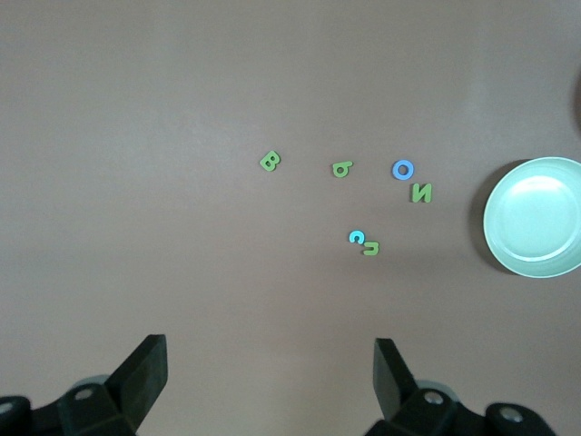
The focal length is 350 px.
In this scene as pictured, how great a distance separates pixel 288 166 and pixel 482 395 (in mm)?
544

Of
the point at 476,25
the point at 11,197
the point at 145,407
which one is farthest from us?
the point at 11,197

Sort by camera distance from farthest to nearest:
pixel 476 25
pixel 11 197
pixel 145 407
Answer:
pixel 11 197, pixel 476 25, pixel 145 407

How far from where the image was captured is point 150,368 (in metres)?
0.133

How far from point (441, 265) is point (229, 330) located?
0.395 meters

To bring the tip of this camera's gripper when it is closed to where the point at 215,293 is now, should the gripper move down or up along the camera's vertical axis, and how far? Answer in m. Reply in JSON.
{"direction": "down", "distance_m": 0.067}

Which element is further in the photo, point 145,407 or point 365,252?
point 365,252

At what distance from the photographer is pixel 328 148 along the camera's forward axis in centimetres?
59.0

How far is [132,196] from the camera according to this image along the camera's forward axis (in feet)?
2.012

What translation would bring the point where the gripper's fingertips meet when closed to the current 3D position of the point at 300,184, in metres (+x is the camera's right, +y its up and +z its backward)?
(0.023, 0.125, -0.436)

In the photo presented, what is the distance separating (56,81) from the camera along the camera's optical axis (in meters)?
0.592

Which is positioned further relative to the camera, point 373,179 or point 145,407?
point 373,179

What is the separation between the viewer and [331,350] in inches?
25.08

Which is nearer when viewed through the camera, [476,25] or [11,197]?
[476,25]

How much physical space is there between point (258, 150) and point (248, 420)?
1.647ft

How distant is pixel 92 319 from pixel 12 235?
207 mm

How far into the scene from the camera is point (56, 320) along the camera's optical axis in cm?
65.1

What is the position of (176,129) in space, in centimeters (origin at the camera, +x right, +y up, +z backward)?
(-19.8, 15.7, -59.5)

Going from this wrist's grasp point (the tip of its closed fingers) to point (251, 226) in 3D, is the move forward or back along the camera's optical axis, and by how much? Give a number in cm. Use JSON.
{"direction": "forward", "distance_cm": 44.8}

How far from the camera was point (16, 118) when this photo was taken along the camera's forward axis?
603 millimetres

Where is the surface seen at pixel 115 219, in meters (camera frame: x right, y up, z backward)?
(-0.315, 0.004, -0.620)

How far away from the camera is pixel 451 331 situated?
2.047 ft

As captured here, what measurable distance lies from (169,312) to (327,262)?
0.988ft

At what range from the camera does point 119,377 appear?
117 millimetres

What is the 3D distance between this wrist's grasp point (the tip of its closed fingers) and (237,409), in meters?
0.583

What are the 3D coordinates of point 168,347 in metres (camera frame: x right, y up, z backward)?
(-0.232, -0.233, -0.649)

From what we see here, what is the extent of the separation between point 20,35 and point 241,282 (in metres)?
0.553
